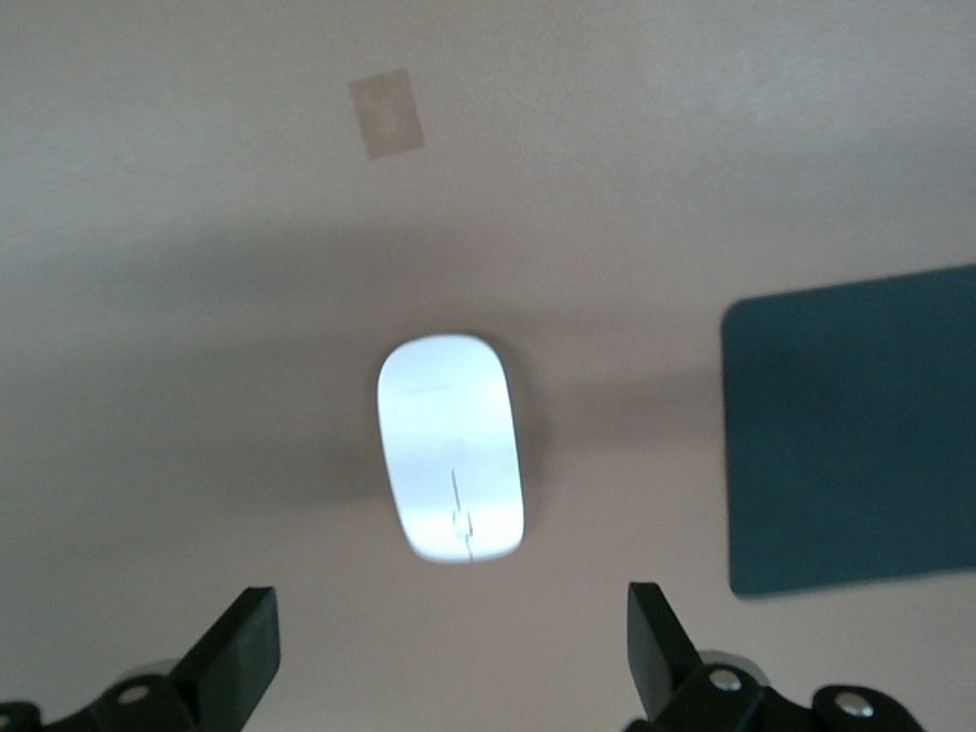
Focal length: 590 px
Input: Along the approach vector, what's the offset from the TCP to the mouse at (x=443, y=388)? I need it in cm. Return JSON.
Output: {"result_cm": 9.8}
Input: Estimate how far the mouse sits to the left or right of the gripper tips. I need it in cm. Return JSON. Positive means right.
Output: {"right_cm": -1.2}
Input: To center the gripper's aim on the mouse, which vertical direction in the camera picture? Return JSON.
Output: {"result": "up"}
